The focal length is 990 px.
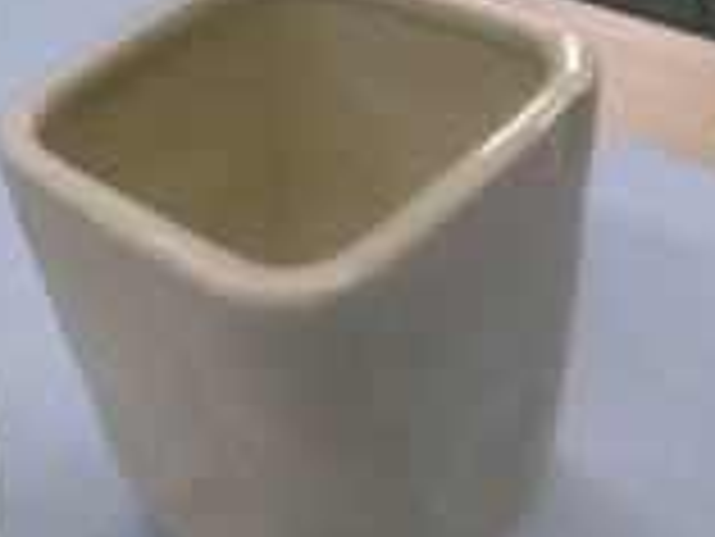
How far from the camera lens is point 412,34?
0.191 meters

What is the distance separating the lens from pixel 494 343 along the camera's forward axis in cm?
16.6

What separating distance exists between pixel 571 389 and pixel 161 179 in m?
0.117

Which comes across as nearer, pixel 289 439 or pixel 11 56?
pixel 289 439

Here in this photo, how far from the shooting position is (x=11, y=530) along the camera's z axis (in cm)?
22.9

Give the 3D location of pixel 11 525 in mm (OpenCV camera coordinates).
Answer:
(-84, 62, 230)

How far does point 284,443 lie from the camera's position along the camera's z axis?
0.489 feet

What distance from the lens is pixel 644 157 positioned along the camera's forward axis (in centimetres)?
32.1

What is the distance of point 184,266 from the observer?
0.445 feet

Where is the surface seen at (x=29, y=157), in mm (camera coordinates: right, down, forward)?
(-52, -18, 155)

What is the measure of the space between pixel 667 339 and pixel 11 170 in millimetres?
175

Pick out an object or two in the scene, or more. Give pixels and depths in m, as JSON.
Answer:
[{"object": "cream square cup", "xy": [321, 302], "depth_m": 0.131}]

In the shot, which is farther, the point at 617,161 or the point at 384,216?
the point at 617,161

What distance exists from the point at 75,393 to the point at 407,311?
0.150 m

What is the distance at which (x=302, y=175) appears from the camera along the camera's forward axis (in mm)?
225

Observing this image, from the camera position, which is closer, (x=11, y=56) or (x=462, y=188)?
(x=462, y=188)

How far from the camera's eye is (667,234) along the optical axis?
0.964ft

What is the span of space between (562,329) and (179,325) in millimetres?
80
